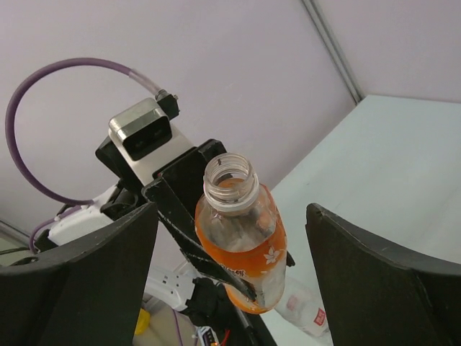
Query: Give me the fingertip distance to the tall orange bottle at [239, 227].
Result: 1.9 centimeters away.
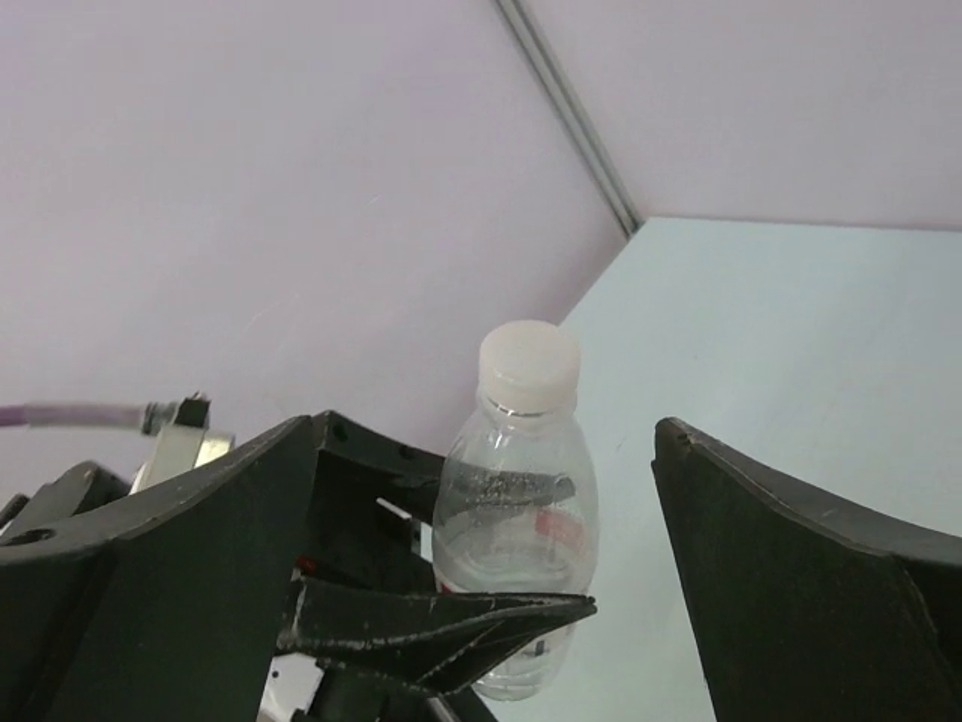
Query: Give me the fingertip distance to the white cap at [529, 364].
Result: 4.9 centimeters away.
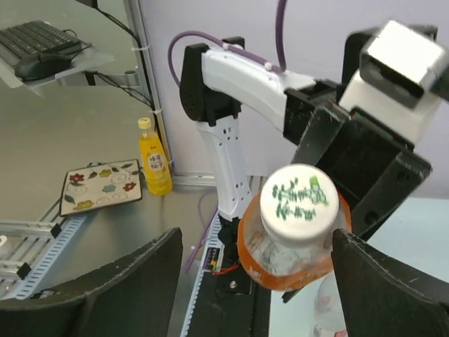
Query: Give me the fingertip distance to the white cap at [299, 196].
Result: 3.1 centimeters away.
